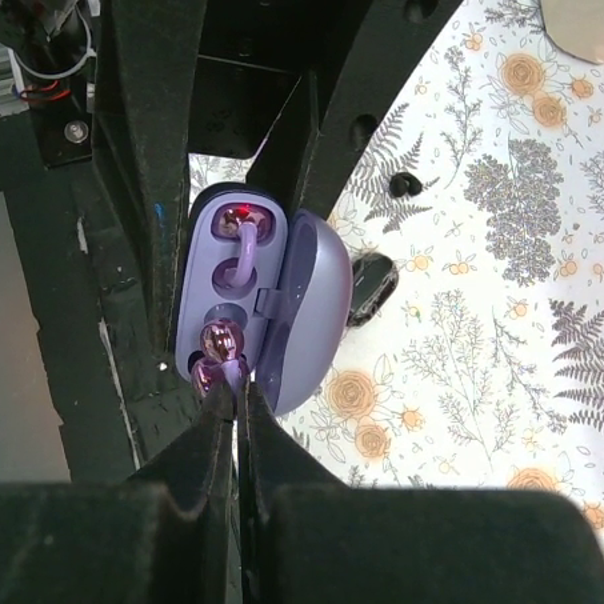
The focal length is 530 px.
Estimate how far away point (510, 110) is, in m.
0.463
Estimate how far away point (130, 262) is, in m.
0.442
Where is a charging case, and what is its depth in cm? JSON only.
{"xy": [292, 307], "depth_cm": 14.3}
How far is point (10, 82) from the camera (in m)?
0.454
